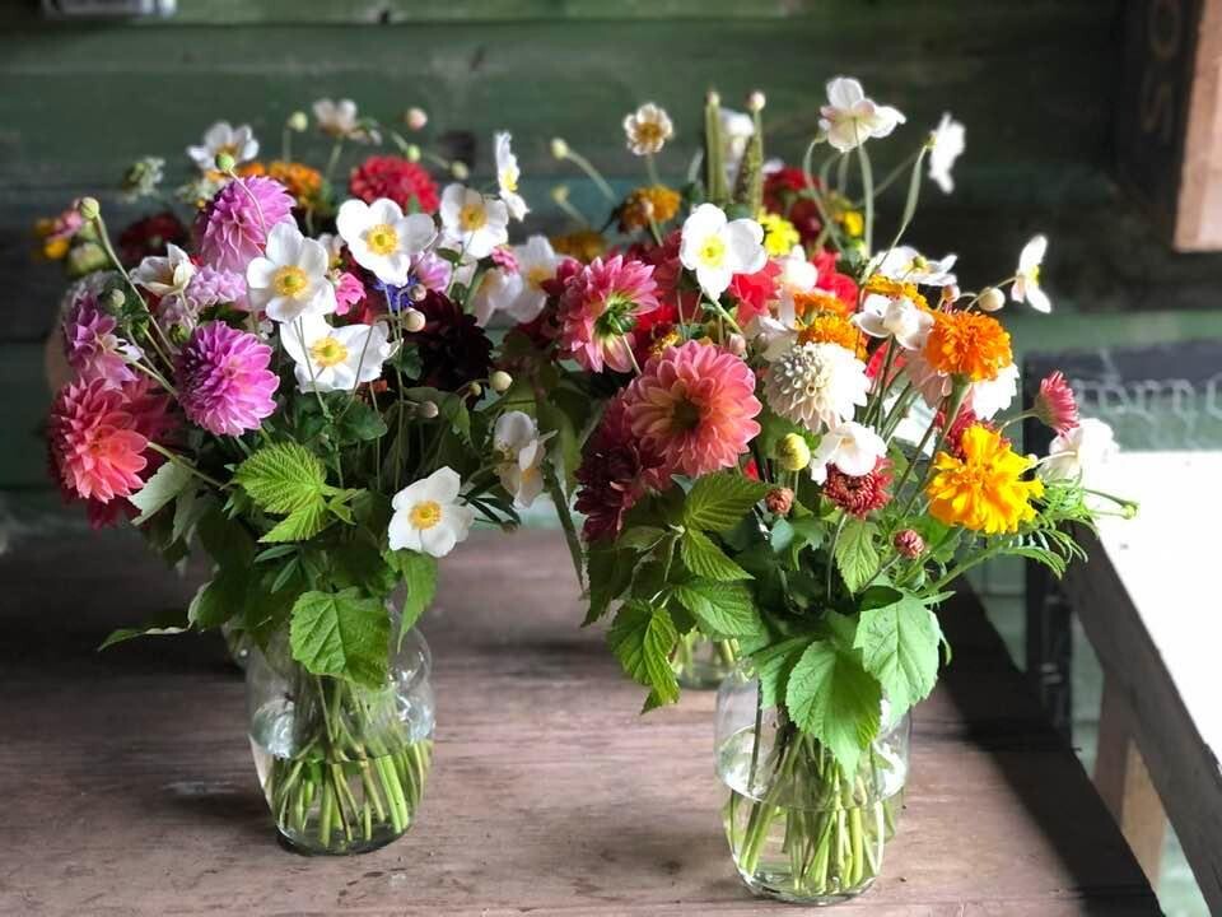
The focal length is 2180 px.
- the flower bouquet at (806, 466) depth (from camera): 112.6cm
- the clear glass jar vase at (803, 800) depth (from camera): 122.5cm
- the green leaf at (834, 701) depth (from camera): 115.1cm
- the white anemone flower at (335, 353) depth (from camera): 114.1cm
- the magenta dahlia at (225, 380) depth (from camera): 109.1cm
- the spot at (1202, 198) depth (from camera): 161.1cm
